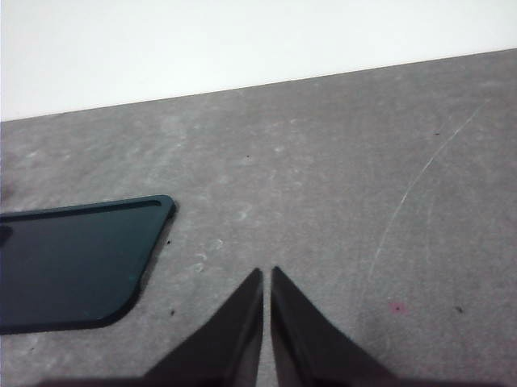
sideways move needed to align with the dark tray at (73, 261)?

left 7 in

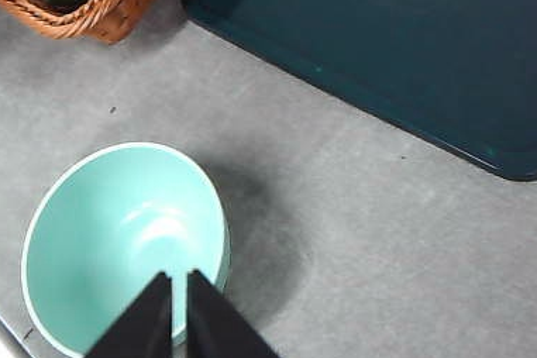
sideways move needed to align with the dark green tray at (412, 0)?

right 6 in

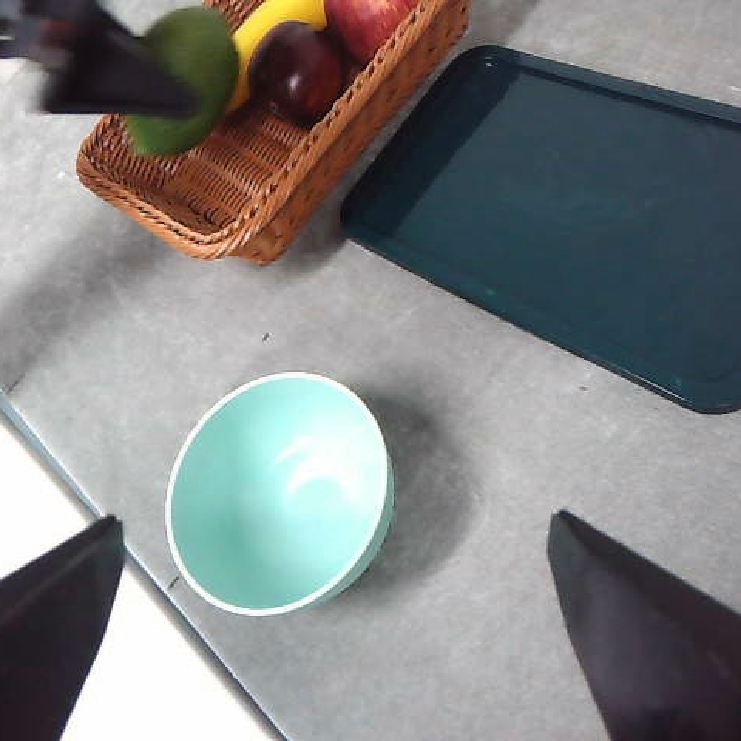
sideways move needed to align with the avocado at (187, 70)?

left 4 in

